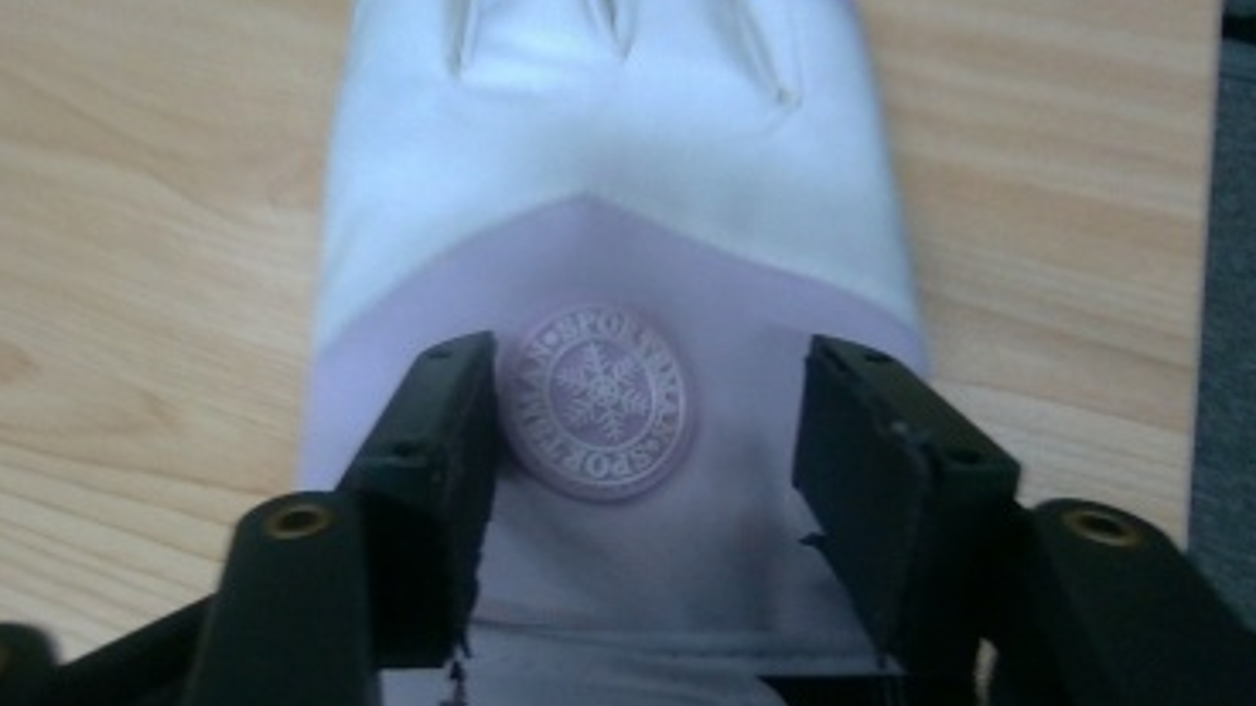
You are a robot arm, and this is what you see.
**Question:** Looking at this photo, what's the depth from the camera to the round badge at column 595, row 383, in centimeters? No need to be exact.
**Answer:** Around 10 cm.

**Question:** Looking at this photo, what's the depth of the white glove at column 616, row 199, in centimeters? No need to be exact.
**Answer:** Around 11 cm.

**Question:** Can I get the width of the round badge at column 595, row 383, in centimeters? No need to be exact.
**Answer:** Around 3 cm.

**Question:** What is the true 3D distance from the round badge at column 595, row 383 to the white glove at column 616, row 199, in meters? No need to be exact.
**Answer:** Around 0.03 m.

